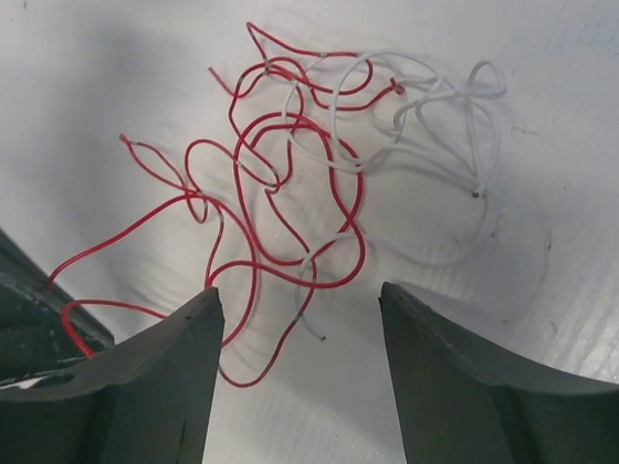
What's the distance between the spot at pixel (x=531, y=309) and the spot at pixel (x=205, y=187) in cm? Use a full sentence. -> The distance separating the spot at pixel (x=531, y=309) and the spot at pixel (x=205, y=187) is roughly 14.0 centimeters.
What's the camera's distance to the spot at pixel (x=531, y=309) in cm? Use a full sentence. -> Seen from the camera, the spot at pixel (x=531, y=309) lies at a depth of 13.9 centimeters.
What distance separates the spot at pixel (x=177, y=390) from the camera in cm? Use a full sentence. -> The scene depth at the spot at pixel (x=177, y=390) is 9.5 centimeters.
How far do you reckon the spot at pixel (x=177, y=390) is from the spot at pixel (x=325, y=364) in cm? Use a full sentence. -> The 3D distance between the spot at pixel (x=177, y=390) and the spot at pixel (x=325, y=364) comes to 7.9 centimeters.
Between the spot at pixel (x=420, y=59) and the spot at pixel (x=446, y=278), what's the distance in cm? Use a full sentence. -> As the crow flies, the spot at pixel (x=420, y=59) to the spot at pixel (x=446, y=278) is 8.3 centimeters.
Which sits in front relative to the camera, the spot at pixel (x=446, y=278) or the spot at pixel (x=237, y=52)? Use a full sentence. -> Between the spot at pixel (x=446, y=278) and the spot at pixel (x=237, y=52), the one that comes first in depth is the spot at pixel (x=446, y=278).
Let me know whether the spot at pixel (x=325, y=364) is farther from the camera than 20 centimeters. -> No.
